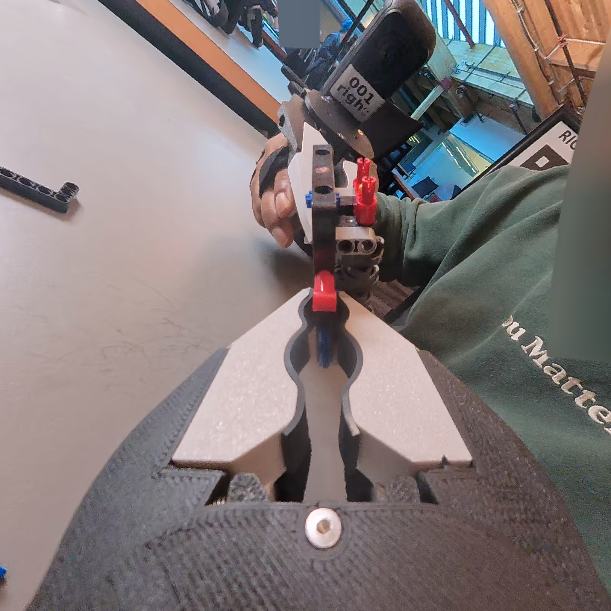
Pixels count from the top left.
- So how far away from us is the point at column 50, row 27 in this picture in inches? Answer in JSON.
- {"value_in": 13.5}
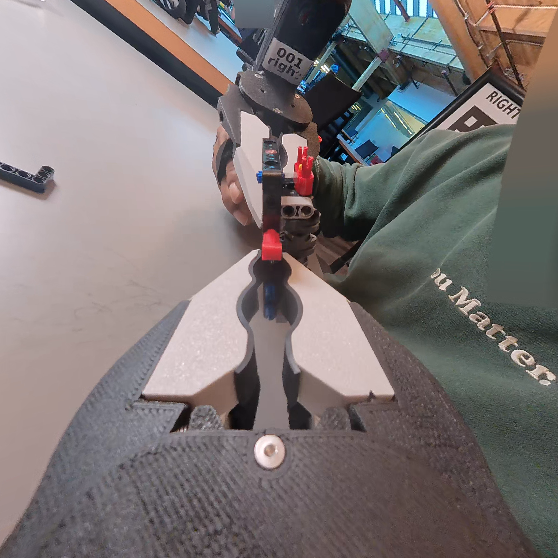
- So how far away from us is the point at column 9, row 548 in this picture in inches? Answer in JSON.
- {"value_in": 1.6}
